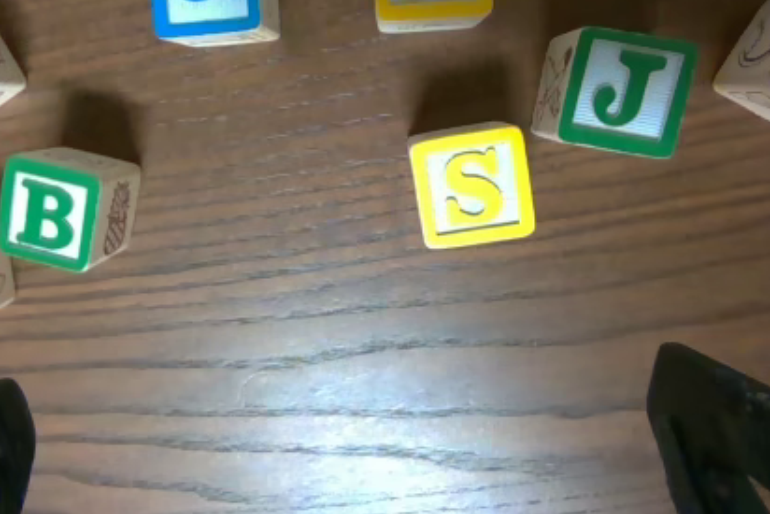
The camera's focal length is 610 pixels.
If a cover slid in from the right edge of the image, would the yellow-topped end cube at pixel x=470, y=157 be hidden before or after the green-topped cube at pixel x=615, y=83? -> after
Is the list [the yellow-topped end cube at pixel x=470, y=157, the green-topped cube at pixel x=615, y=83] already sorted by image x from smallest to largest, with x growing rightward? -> yes
